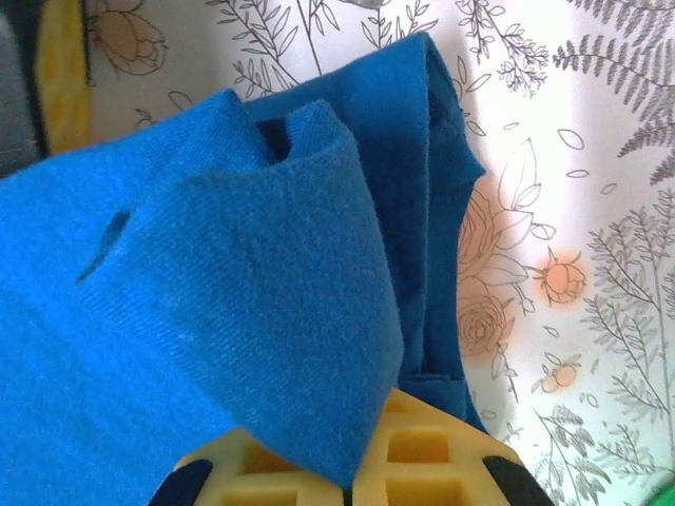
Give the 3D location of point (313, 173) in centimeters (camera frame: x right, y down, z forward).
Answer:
(-0.4, -1.2, 6.2)

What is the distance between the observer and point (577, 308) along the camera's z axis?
169 millimetres

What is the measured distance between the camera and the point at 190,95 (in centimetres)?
12.4

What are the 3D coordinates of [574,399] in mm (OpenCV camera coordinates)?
(105, 66, 183)

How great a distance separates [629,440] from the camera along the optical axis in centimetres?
19.6

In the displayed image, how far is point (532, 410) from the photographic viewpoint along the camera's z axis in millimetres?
181

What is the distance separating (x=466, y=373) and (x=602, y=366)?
6.5 centimetres

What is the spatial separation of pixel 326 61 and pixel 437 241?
6.9 centimetres

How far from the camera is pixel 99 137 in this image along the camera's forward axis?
0.123 metres

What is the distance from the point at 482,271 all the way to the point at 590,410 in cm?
9.3

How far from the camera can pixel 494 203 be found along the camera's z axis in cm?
15.0

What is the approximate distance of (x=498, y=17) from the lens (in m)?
0.131

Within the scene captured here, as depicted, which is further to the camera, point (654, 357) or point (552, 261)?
point (654, 357)

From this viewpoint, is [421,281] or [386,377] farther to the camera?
[421,281]

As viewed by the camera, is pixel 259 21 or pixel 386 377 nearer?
pixel 386 377

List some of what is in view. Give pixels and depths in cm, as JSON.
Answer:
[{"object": "blue cloth", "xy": [211, 316], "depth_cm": 5.1}]

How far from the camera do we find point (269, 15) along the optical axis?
121 mm

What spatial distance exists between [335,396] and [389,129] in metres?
0.076
